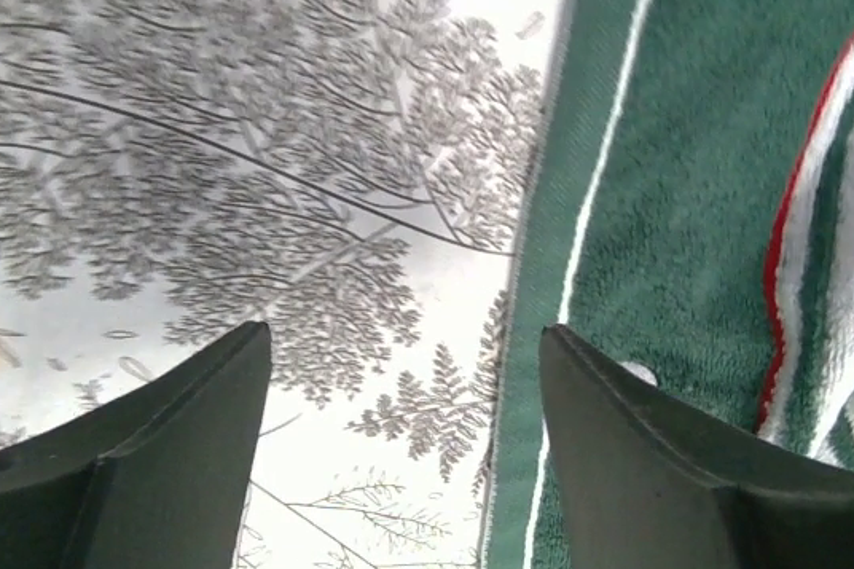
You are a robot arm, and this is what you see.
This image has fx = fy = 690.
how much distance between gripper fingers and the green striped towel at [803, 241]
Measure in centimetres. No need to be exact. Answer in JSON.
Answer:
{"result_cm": 12}
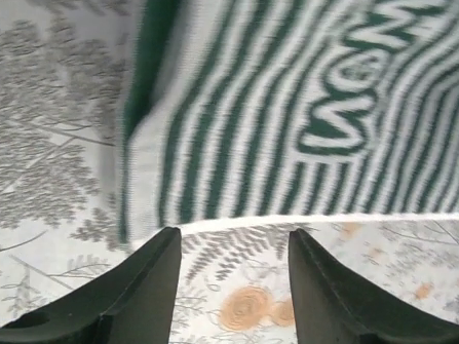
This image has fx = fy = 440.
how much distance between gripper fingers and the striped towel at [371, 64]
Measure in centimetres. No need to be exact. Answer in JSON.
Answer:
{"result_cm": 14}
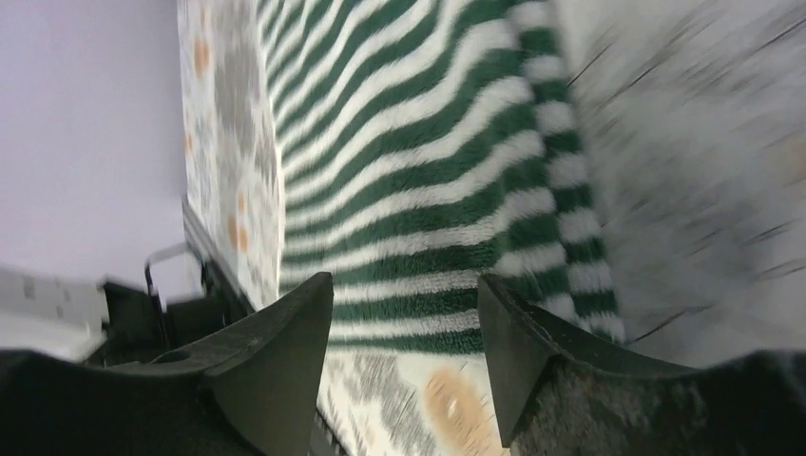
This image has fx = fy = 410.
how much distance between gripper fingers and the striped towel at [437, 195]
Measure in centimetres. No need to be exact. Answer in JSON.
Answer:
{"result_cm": 3}
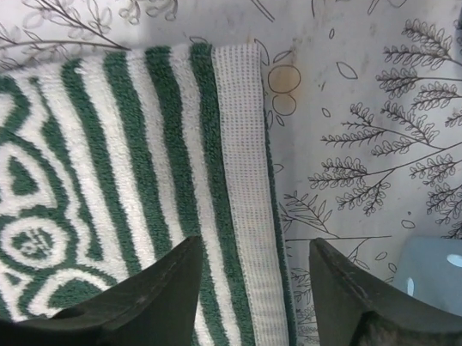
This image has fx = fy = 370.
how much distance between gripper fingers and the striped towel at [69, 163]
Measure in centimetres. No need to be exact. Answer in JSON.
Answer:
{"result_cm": 9}
